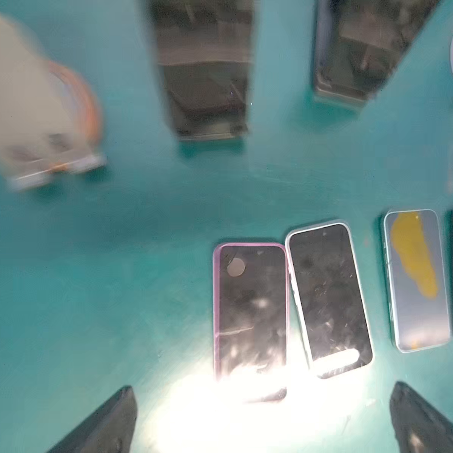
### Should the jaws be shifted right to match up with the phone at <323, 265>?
Yes

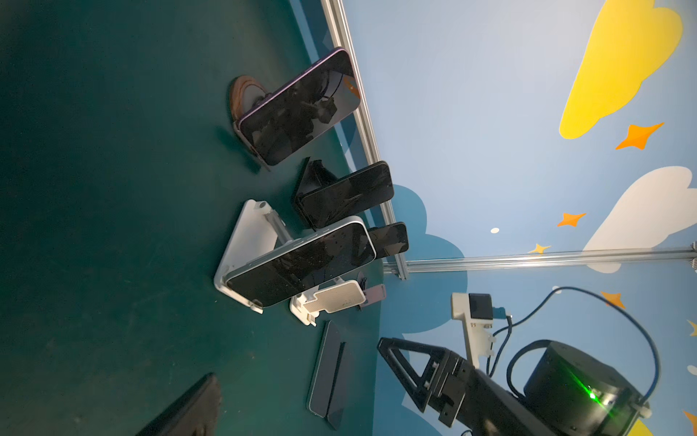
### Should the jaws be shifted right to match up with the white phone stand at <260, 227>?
No

